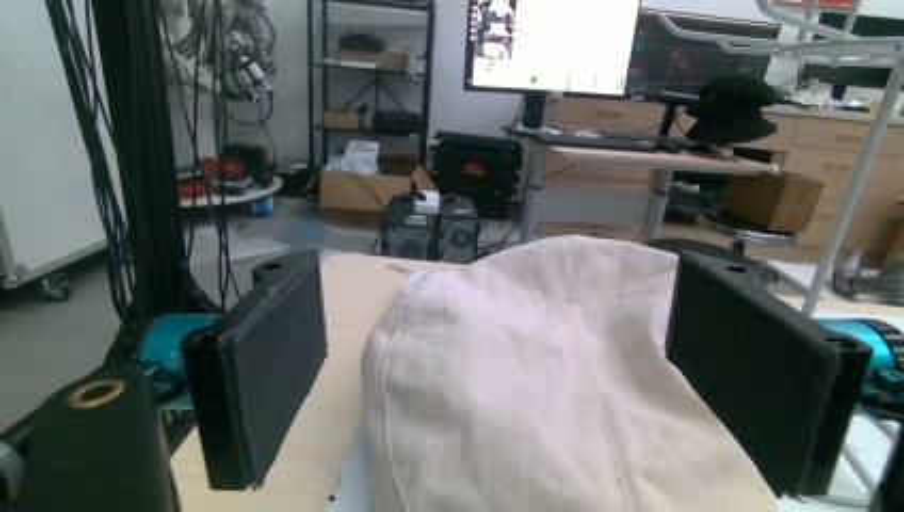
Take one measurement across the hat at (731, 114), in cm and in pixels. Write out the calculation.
Physical size ≈ 21.5 cm
Edge pixels: (731, 75), (731, 141)
Size in pixels = 141 - 75 = 66 px
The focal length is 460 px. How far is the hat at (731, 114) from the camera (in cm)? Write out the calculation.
Distance = focal length × physical size / size in pixels = 460 × 21.5 / 66 = 149.8 cm
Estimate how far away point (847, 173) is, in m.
2.54
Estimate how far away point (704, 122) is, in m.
1.60
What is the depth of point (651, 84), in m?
1.82
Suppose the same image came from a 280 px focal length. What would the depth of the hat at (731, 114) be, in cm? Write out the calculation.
Distance = focal length × physical size / size in pixels = 280 × 21.5 / 66 = 91.2 cm
